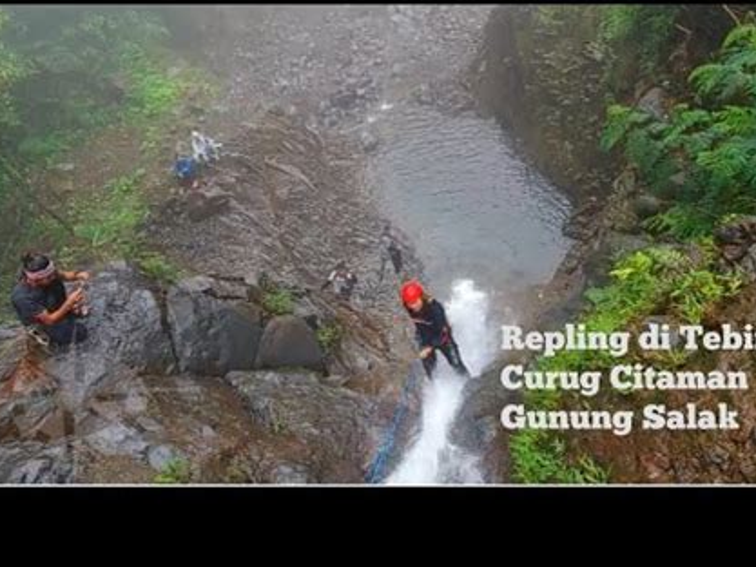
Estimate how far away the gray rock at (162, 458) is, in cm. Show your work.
Endpoints: (146, 458), (179, 458)
Real size ≈ 20.2 cm
Size in the image = 179 - 146 = 33 px
Focal length ≈ 780 px
Depth = focal length * real size / size in the image = 780 * 20.2 / 33 = 477.5 cm
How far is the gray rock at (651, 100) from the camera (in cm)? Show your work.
Endpoints: (655, 86), (655, 118)
Real size ≈ 25.0 cm
Size in the image = 118 - 86 = 32 px
Depth = focal length * real size / size in the image = 780 * 25.0 / 32 = 609.4 cm
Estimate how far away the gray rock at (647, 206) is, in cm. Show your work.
Endpoints: (632, 206), (661, 206)
Real size ≈ 21.4 cm
Size in the image = 661 - 632 = 29 px
Depth = focal length * real size / size in the image = 780 * 21.4 / 29 = 575.6 cm
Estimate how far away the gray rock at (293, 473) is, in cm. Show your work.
Endpoints: (271, 474), (310, 474)
Real size ≈ 24.9 cm
Size in the image = 310 - 271 = 39 px
Depth = focal length * real size / size in the image = 780 * 24.9 / 39 = 498.0 cm
